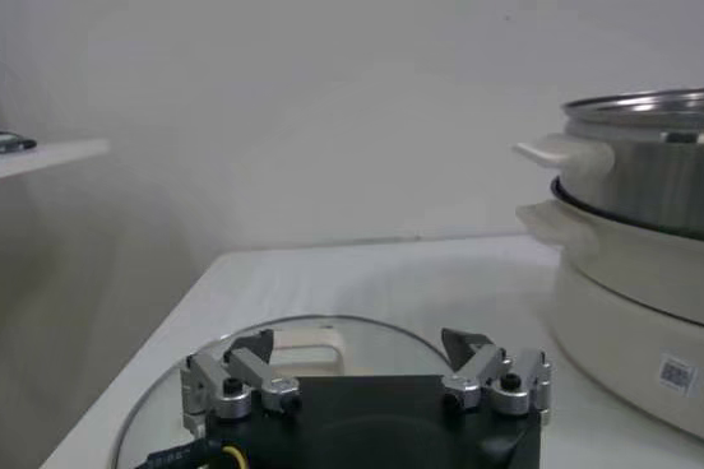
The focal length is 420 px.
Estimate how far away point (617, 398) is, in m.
0.328
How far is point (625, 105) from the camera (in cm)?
41.1
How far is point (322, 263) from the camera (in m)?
0.644
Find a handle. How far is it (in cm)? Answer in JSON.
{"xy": [580, 157], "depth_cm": 28.8}
